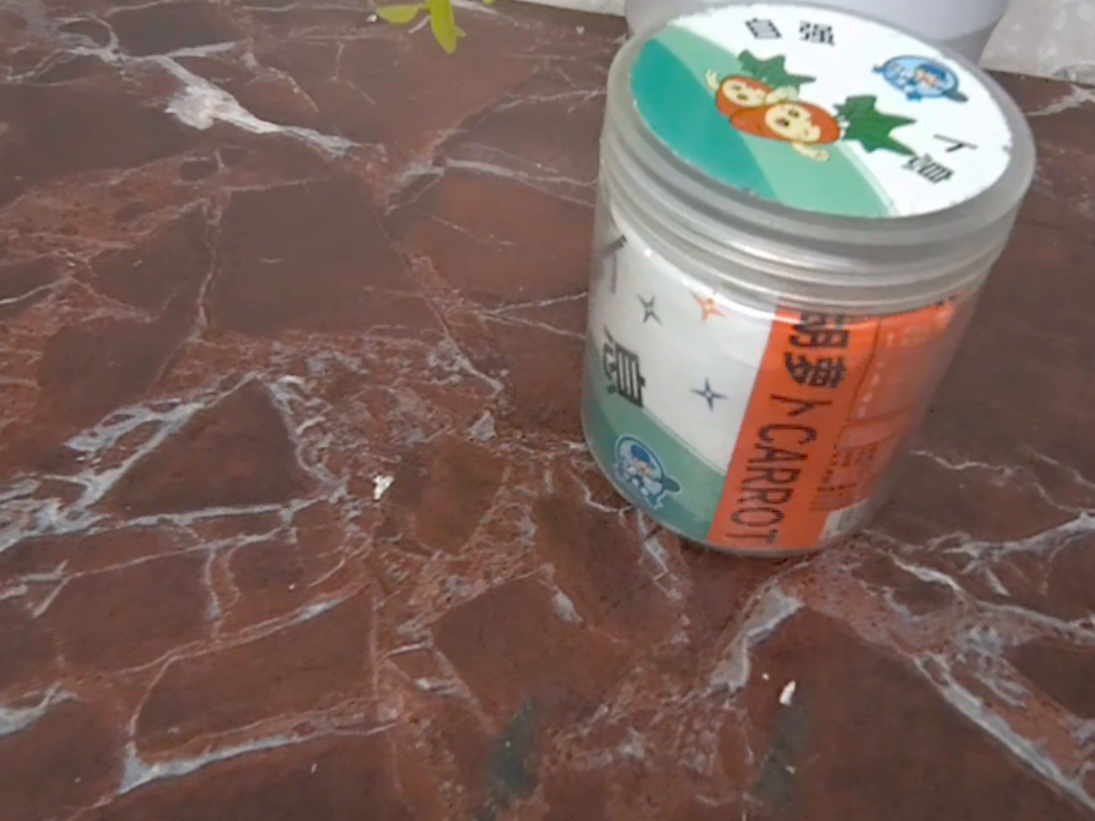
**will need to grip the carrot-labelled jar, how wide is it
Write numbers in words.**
Three inches.

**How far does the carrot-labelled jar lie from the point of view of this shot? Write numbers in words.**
Seven inches.

